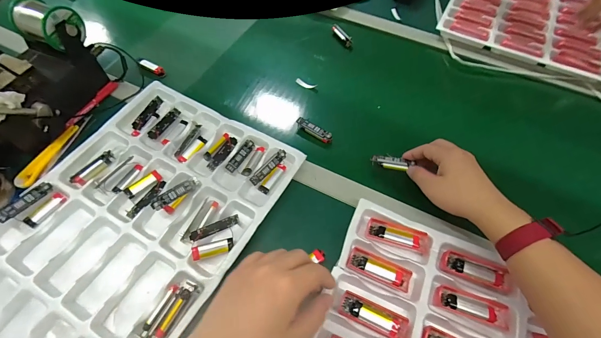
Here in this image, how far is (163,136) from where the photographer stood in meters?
0.49

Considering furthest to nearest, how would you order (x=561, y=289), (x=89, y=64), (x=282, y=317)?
1. (x=89, y=64)
2. (x=561, y=289)
3. (x=282, y=317)

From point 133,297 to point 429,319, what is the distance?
37.3 centimetres

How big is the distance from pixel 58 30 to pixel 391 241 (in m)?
0.60

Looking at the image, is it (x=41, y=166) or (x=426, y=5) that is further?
(x=426, y=5)

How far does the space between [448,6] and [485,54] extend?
162 millimetres

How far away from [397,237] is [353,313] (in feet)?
0.38

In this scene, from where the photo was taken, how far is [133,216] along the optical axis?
1.384 ft

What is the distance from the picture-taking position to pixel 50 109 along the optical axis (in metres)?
0.46

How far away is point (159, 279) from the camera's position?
38.0 cm

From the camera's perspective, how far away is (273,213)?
1.448 ft

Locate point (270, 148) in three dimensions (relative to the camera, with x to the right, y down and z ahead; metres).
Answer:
(-0.049, -0.033, 0.477)

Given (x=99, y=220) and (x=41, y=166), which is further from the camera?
(x=41, y=166)

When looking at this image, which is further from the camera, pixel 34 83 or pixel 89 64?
pixel 89 64

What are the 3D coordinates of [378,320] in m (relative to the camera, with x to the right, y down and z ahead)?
(0.093, 0.181, 0.349)

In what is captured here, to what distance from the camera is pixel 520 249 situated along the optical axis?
317 mm

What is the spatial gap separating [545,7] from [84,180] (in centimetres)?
105.4

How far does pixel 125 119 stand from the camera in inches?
19.31

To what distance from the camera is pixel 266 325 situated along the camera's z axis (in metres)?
0.23

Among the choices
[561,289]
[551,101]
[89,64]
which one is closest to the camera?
[561,289]

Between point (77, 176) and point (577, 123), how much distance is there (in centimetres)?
99.4

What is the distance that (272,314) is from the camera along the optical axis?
0.779 feet

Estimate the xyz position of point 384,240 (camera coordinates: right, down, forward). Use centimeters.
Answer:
(11.7, 9.9, 40.2)
